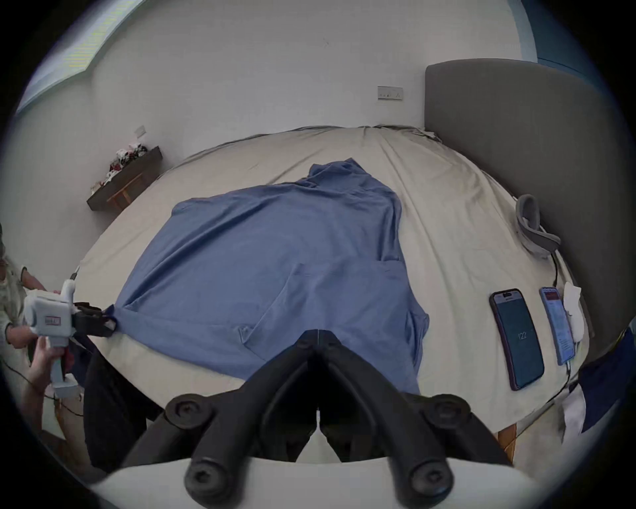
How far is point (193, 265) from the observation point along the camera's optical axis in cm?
32.6

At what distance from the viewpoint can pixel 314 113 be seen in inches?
41.75

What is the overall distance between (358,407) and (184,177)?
3.803ft

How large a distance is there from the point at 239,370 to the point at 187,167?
1.296 meters

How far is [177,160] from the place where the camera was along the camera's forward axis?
131.1cm

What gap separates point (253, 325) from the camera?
9.31 inches

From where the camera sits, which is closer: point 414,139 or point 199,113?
point 414,139

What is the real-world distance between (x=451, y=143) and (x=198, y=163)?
1.483 metres

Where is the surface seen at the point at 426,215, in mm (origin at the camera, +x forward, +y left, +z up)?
(354, -233, 84)

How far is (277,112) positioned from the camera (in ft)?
3.480

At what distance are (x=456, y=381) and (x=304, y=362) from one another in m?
0.212

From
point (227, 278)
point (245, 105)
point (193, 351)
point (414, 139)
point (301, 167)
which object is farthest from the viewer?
point (245, 105)

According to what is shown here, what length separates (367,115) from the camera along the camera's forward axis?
1.035 metres

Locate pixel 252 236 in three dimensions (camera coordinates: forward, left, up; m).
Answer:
(0.365, 0.131, 0.038)

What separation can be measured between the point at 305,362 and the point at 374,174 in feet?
1.783

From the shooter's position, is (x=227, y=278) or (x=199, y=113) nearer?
(x=227, y=278)

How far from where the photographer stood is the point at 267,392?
0.056 metres

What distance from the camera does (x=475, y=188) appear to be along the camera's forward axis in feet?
1.393

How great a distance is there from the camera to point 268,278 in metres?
0.289

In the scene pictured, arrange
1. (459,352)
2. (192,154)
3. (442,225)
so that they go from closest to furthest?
(459,352), (442,225), (192,154)

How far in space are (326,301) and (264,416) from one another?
0.686 feet

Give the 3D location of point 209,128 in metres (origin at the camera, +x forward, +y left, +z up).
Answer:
(1.117, 0.858, 1.009)

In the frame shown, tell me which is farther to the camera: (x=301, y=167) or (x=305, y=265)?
(x=301, y=167)
